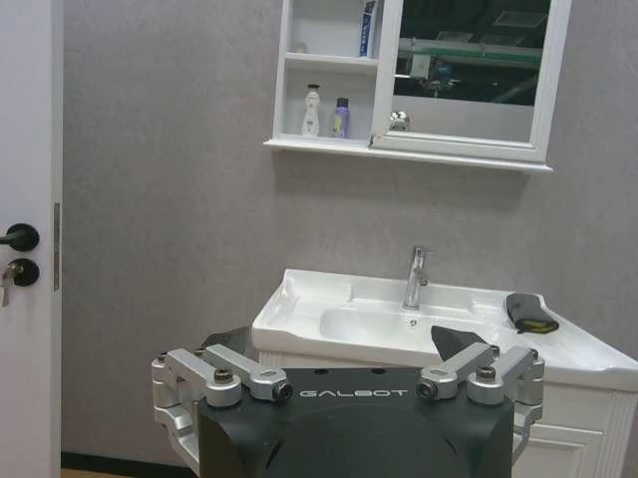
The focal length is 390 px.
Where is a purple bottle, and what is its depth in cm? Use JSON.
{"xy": [342, 114], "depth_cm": 109.7}
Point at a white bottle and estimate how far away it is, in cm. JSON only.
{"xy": [311, 119], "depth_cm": 108.7}
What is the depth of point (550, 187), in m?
1.11
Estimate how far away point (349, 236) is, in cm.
119.7
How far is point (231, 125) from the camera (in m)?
1.18
